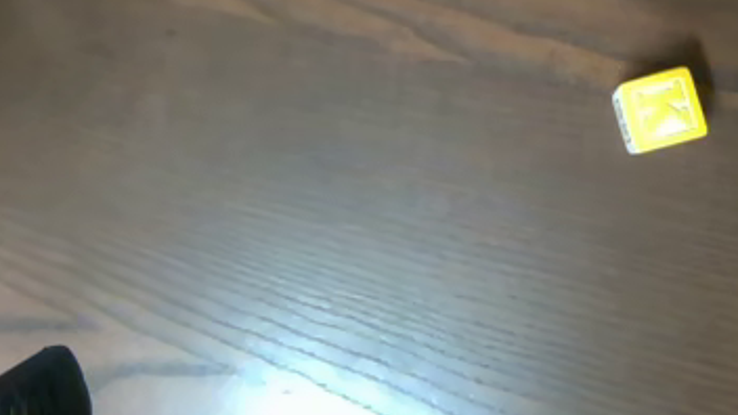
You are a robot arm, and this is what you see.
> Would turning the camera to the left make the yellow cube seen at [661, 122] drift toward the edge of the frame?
Yes
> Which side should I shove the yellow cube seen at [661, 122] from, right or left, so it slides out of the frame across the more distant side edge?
Right
